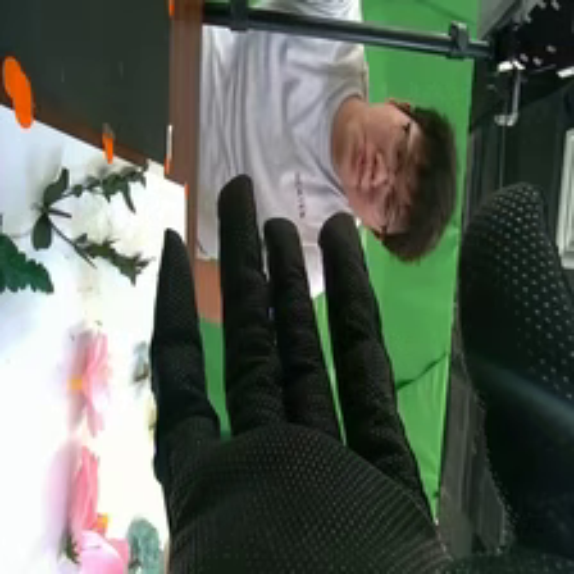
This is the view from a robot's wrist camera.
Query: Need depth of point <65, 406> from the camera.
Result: I'd estimate 21.2 centimeters.
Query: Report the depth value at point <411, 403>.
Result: I'd estimate 140.4 centimeters.
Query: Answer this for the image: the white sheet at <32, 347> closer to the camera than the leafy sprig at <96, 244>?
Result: Yes.
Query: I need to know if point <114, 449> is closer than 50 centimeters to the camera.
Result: Yes.
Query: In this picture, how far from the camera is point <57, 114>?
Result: 19.4 centimeters from the camera.
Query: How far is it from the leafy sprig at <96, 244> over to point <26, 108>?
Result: Around 7.7 centimeters, point to point.
